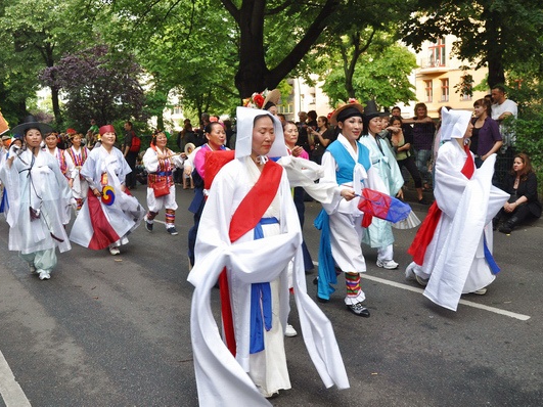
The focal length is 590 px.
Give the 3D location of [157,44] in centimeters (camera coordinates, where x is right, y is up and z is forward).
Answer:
(-413, 578, 2133)

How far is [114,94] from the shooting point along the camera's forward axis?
24677 millimetres

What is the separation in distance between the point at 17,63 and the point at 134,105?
10.0 meters

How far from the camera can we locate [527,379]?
4016 mm

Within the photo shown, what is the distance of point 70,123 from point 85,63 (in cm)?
376

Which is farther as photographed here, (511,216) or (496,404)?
(511,216)

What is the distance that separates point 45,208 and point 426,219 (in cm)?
465

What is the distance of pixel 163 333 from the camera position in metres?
5.14

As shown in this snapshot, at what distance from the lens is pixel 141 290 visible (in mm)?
6605

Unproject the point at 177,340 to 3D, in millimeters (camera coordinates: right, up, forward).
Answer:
(-799, -1160, 4983)

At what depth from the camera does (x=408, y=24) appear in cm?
1320

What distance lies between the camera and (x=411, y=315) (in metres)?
5.43

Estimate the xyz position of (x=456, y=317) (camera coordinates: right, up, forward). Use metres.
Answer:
(1.67, -1.03, 5.32)

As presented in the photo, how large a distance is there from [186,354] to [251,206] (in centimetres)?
161

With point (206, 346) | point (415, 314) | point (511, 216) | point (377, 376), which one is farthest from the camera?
point (511, 216)

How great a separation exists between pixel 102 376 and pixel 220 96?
25444 mm

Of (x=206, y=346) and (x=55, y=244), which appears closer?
(x=206, y=346)

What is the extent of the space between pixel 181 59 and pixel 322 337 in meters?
21.4

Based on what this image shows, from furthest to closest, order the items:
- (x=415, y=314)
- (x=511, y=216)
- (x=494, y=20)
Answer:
(x=494, y=20) → (x=511, y=216) → (x=415, y=314)

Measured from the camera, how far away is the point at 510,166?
10.4 meters

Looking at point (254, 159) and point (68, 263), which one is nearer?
point (254, 159)

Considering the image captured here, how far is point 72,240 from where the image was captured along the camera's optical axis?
866cm

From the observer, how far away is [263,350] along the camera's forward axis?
3.68m
